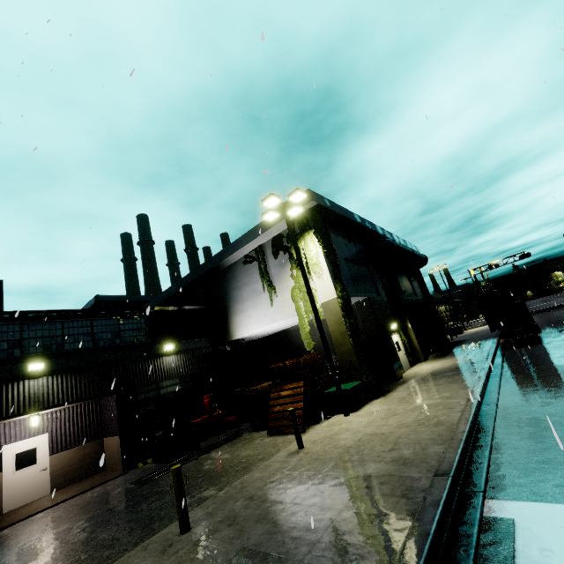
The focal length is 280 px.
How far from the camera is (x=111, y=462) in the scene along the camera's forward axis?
13633mm

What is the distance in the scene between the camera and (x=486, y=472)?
5230 millimetres

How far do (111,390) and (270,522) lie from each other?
11.7 m

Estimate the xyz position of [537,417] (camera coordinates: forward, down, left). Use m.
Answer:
(7.08, 3.40, -6.40)

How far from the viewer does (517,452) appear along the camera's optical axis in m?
5.73

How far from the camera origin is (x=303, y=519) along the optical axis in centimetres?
498

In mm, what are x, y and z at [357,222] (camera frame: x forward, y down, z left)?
(18562, -3916, -4960)

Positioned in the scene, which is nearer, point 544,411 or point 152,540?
point 152,540

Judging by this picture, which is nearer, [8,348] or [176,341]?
[8,348]

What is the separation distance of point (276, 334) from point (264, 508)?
16.3m

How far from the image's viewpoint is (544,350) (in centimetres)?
1455

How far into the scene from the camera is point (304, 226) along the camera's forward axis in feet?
49.5

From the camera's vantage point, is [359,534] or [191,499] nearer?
[359,534]

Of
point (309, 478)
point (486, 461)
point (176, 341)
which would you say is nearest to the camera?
point (486, 461)

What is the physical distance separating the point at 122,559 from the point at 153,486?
481 centimetres

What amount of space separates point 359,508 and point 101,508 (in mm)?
8777

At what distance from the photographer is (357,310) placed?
1734 centimetres

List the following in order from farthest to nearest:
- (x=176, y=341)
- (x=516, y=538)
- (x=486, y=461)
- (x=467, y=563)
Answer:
(x=176, y=341), (x=486, y=461), (x=516, y=538), (x=467, y=563)

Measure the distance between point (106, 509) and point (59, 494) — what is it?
526 centimetres

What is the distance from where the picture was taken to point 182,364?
16828 millimetres

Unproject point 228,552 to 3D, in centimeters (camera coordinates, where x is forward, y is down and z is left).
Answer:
(462, 444, 87)

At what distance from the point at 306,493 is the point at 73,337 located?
13.0 metres

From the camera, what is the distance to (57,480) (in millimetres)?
12602
